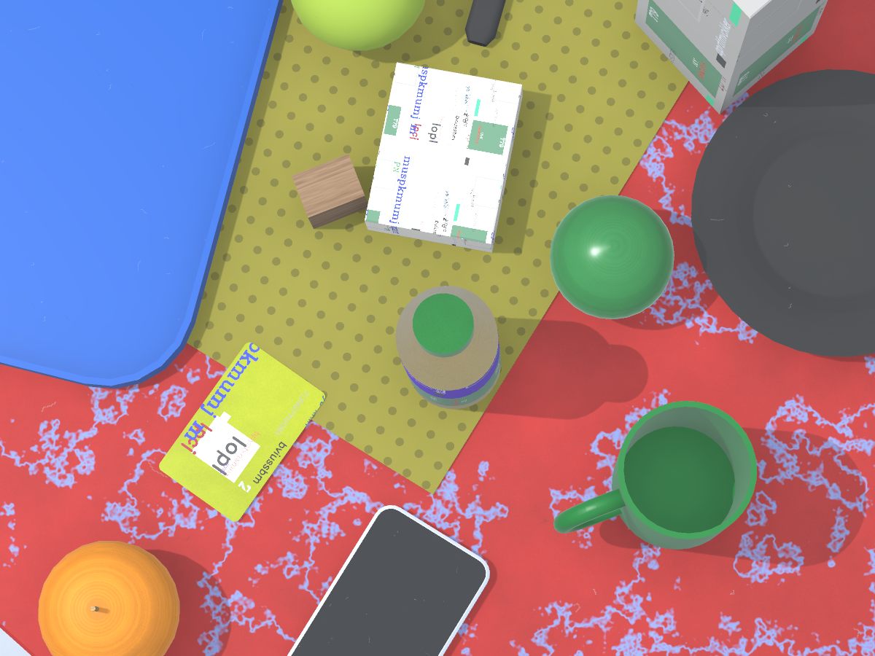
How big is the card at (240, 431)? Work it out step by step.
Actual span ~ 8.6 cm
Endpoints: (196, 495), (287, 367)
Span in pixels = sqrt((287 - 196)**2 + (495 - 367)**2) = 157 px
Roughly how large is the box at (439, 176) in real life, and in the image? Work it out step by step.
Actual span ~ 9.3 cm
Endpoints: (427, 239), (460, 73)
Span in pixels = sqrt((460 - 427)**2 + (239 - 73)**2) = 169 px
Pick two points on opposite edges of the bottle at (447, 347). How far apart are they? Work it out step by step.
Actual span ~ 5.0 cm
Endpoints: (402, 363), (497, 331)
Span in pixels = sqrt((497 - 402)**2 + (363 - 331)**2) = 100 px
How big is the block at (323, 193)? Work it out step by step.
Actual span ~ 3.2 cm
Endpoints: (302, 202), (358, 180)
Span in pixels = sqrt((358 - 302)**2 + (202 - 180)**2) = 60 px
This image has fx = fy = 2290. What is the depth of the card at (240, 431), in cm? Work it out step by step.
Distance from the camera = focal length * actual span / span in pixels = 2290 * 8.6 / 157 = 125.4 cm
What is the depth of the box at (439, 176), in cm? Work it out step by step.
Distance from the camera = focal length * actual span / span in pixels = 2290 * 9.3 / 169 = 126.0 cm
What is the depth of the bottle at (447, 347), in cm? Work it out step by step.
Distance from the camera = focal length * actual span / span in pixels = 2290 * 5.0 / 100 = 114.5 cm
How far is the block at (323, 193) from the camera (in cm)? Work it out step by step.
Distance from the camera = focal length * actual span / span in pixels = 2290 * 3.2 / 60 = 122.1 cm
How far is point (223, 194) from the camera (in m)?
1.26
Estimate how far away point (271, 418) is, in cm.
125.5
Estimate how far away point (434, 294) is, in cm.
115.1
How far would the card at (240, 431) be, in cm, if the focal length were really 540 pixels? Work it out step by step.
Distance from the camera = focal length * actual span / span in pixels = 540 * 8.6 / 157 = 29.6 cm
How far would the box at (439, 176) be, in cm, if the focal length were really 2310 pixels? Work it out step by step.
Distance from the camera = focal length * actual span / span in pixels = 2310 * 9.3 / 169 = 127.1 cm
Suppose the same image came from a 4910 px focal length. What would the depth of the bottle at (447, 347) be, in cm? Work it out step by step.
Distance from the camera = focal length * actual span / span in pixels = 4910 * 5.0 / 100 = 245.5 cm
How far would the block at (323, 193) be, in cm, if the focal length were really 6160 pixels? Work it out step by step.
Distance from the camera = focal length * actual span / span in pixels = 6160 * 3.2 / 60 = 328.5 cm
